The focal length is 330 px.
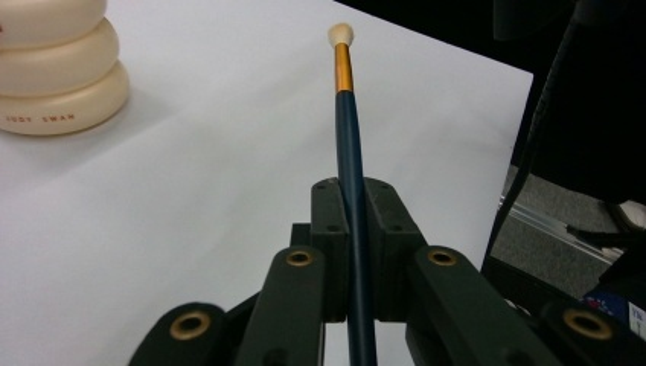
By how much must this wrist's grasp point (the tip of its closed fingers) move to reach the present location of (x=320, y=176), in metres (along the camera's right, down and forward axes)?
(-0.011, -0.013, 0.147)

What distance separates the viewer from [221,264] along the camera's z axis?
19.5cm

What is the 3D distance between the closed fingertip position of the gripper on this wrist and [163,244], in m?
0.138

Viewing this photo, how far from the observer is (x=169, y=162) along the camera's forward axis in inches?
9.58

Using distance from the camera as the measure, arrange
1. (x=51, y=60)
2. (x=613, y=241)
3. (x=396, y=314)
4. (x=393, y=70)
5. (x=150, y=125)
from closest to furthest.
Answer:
(x=396, y=314)
(x=51, y=60)
(x=150, y=125)
(x=393, y=70)
(x=613, y=241)

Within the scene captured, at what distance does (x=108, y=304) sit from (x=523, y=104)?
45.1 centimetres

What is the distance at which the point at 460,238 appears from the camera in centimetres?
24.2

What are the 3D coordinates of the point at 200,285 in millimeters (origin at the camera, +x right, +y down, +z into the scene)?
(-69, 57, 185)

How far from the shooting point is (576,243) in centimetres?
99.4

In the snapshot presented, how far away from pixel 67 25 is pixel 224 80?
0.142 m

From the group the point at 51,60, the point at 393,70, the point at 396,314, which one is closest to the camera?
the point at 396,314

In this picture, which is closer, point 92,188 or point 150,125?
point 92,188

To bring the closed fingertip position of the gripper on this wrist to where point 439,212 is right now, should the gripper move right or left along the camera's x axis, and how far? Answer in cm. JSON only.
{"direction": "right", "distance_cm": 8.1}

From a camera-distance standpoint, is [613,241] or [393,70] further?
[613,241]

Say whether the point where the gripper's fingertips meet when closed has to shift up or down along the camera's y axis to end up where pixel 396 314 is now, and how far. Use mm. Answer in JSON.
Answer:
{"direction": "down", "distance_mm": 22}

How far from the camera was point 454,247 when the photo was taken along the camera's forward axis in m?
0.235

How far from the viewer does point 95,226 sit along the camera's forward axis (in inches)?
7.79

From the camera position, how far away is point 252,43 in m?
0.391

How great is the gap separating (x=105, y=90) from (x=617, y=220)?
1.358 meters

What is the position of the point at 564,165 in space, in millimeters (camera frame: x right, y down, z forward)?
(673, -50, 914)

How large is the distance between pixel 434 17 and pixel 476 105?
1.983ft

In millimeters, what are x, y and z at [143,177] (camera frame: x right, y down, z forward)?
(-124, -4, 229)

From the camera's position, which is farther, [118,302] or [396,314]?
[118,302]

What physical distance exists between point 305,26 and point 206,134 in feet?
0.854

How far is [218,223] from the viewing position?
21.5 centimetres

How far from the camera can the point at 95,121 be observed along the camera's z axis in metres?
0.244

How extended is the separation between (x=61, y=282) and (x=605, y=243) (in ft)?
4.123
